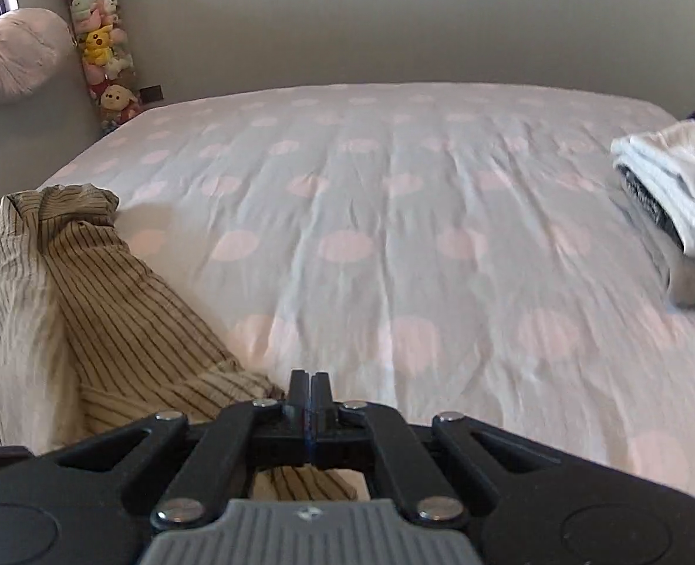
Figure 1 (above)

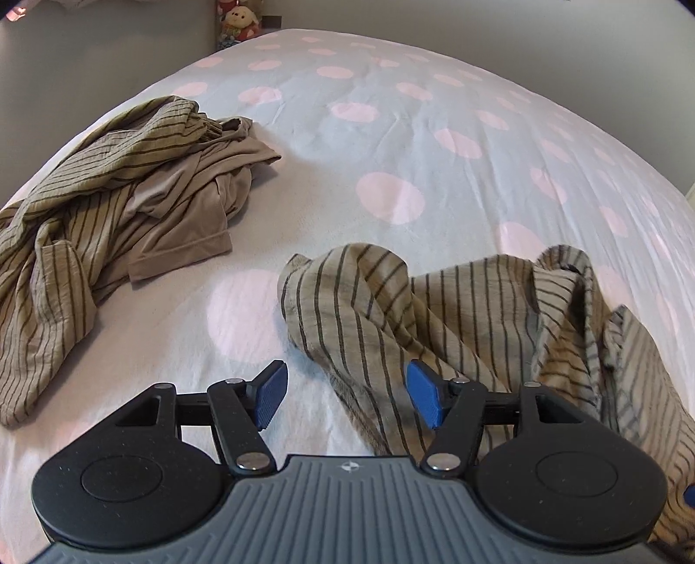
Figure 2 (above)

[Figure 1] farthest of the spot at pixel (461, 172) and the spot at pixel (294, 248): The spot at pixel (461, 172)
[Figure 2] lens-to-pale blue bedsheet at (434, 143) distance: 16.4 inches
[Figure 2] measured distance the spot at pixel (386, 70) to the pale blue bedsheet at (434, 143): 13.0 inches
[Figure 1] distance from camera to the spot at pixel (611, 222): 22.3 inches
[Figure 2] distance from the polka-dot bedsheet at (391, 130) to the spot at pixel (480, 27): 53.2 inches
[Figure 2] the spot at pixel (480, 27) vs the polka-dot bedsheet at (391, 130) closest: The polka-dot bedsheet at (391, 130)
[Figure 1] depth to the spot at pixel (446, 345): 16.2 inches
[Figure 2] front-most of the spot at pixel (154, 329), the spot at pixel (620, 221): The spot at pixel (154, 329)
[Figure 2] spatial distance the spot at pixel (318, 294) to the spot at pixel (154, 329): 5.0 inches
